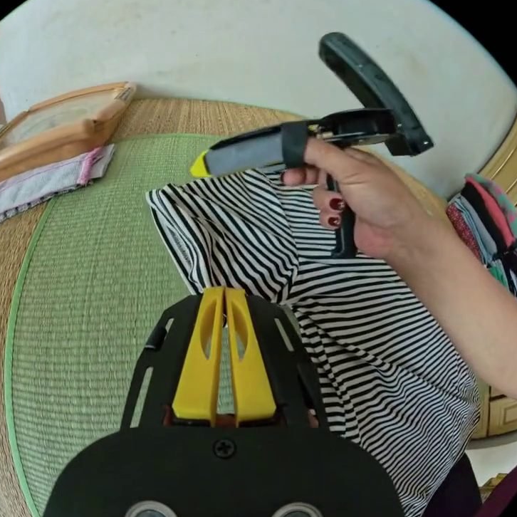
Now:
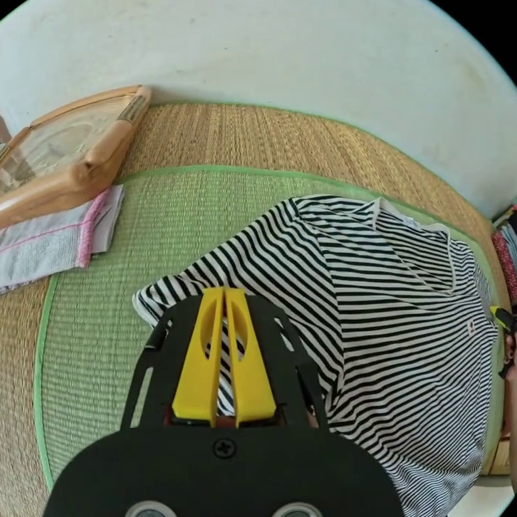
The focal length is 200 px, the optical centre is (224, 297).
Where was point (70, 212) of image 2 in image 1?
[71, 159]
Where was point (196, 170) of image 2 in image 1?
[171, 136]
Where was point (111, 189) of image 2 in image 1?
[104, 146]
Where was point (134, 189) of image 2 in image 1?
[123, 146]
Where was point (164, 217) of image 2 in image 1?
[146, 160]
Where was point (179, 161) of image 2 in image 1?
[157, 131]
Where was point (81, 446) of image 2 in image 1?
[52, 329]
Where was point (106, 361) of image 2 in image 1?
[92, 244]
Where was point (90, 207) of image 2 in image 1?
[90, 153]
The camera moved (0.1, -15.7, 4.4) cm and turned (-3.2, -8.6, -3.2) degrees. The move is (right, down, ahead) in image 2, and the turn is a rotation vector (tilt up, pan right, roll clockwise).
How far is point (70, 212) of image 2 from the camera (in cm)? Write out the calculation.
Match in image 1: (71, 159)
Lens distortion: too large to triangulate
Estimated depth: about 22.4 cm
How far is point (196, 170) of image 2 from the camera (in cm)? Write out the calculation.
Match in image 1: (171, 136)
Lens distortion: too large to triangulate
Estimated depth: about 27.8 cm
